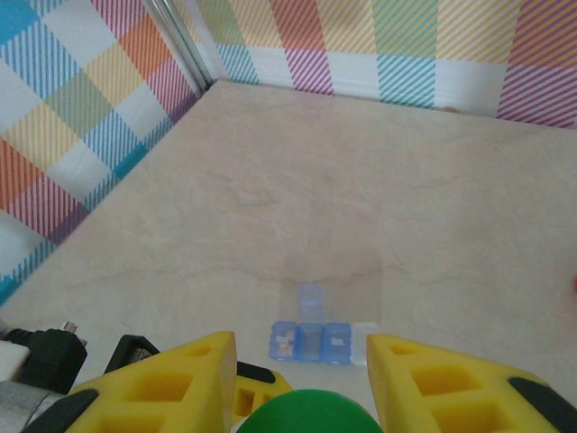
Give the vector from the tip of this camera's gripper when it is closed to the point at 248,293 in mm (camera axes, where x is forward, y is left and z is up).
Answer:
(353, 47, -60)

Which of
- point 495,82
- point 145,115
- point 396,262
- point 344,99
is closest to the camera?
point 396,262

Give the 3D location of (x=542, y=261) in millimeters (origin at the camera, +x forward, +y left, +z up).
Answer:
(365, -268, -45)

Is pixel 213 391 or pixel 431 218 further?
pixel 431 218

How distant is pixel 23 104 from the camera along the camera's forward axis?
565mm

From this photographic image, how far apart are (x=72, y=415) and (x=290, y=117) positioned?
607 mm

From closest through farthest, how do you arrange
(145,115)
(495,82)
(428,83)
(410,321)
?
(410,321)
(495,82)
(428,83)
(145,115)

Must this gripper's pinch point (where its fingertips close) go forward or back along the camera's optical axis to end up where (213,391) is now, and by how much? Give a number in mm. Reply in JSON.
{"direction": "back", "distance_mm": 27}

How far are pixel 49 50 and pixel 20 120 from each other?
12.2cm

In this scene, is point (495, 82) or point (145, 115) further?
point (145, 115)

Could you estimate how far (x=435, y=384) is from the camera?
2.73 inches

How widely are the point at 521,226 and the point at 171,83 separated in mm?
705

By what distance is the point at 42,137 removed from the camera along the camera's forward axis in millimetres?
600

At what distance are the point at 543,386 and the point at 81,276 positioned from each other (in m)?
0.61

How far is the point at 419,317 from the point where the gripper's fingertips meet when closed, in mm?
317

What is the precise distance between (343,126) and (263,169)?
5.78 inches

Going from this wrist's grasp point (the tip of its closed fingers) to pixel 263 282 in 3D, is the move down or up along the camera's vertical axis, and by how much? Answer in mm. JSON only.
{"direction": "down", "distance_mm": 47}

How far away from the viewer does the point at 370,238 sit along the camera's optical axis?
1.444 feet

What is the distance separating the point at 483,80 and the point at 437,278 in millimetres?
279

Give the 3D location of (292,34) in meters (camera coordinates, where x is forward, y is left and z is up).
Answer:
(0.586, -0.014, 0.304)

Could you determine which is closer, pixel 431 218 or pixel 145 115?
pixel 431 218

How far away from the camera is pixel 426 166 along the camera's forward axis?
47.8cm

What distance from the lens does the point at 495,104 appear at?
1.584ft

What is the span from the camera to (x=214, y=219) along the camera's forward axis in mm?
537

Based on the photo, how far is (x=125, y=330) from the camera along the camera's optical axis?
46.6 cm

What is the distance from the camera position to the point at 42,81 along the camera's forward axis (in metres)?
0.58

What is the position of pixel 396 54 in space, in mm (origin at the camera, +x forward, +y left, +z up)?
(510, -162, 236)
